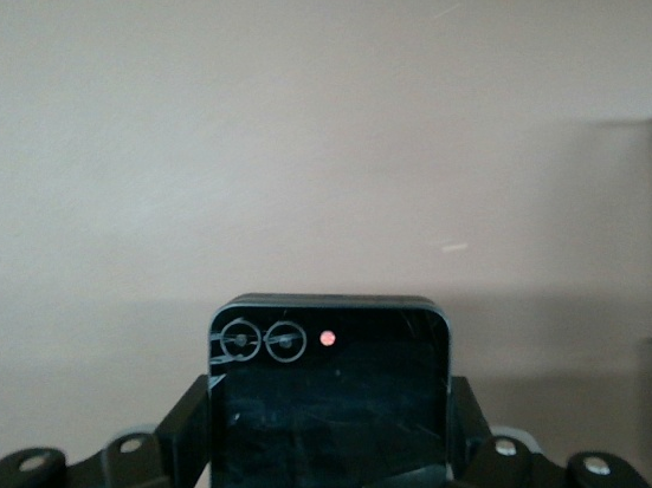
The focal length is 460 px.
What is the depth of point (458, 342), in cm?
26.5
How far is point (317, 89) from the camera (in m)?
0.27
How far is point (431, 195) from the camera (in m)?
0.27
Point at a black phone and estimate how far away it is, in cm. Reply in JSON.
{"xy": [330, 384], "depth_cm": 13.9}
